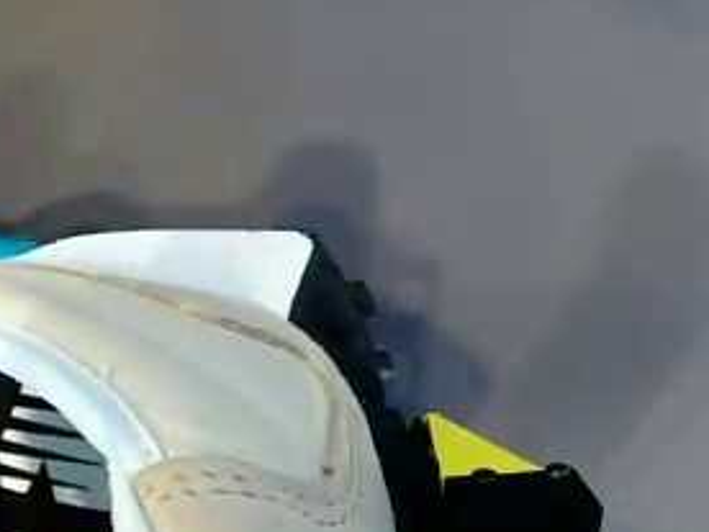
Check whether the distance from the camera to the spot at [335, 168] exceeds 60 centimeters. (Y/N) N
